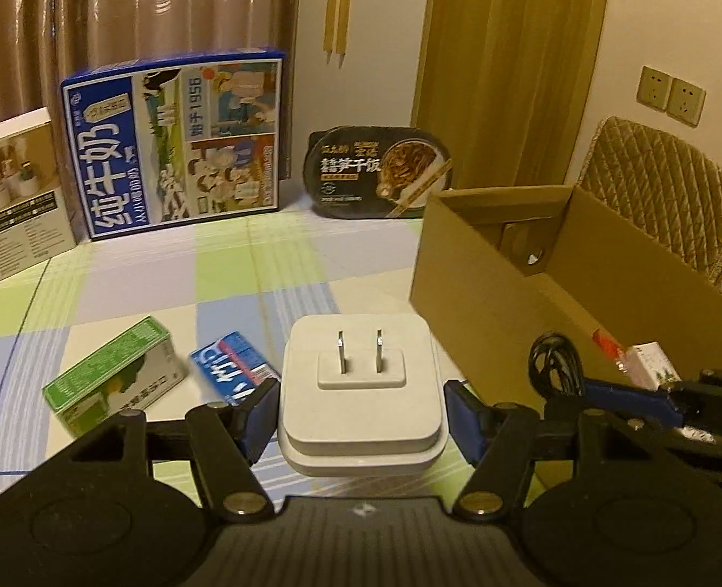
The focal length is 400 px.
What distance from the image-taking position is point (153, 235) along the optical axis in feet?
1.61

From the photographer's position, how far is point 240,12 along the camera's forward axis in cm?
104.4

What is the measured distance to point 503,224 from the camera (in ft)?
1.34

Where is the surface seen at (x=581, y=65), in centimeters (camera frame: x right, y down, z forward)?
(52.1, -53.8, 74.2)

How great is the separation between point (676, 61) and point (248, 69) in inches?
33.62

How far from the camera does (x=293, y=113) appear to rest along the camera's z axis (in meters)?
1.32

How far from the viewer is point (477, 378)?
1.098ft

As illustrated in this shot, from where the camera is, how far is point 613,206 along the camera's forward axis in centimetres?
76.6

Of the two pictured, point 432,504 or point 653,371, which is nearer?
point 432,504

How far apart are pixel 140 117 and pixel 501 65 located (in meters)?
0.65

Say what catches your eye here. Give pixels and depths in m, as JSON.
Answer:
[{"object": "white plug adapter", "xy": [361, 384], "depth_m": 0.134}, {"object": "green carton", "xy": [112, 373], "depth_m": 0.250}, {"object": "checked tablecloth", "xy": [242, 281], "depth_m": 0.435}, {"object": "blue packet", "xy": [234, 370], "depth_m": 0.297}, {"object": "cardboard box", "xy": [480, 254], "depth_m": 0.298}, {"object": "blue milk carton", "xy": [177, 143], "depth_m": 0.439}]

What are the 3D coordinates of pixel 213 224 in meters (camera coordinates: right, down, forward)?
(-0.202, -0.093, 0.523)

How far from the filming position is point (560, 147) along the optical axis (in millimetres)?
881

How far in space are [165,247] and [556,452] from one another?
0.50m

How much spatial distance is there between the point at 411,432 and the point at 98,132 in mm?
483

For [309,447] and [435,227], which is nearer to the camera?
[309,447]

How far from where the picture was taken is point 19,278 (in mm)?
386

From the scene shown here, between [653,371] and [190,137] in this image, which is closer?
[653,371]
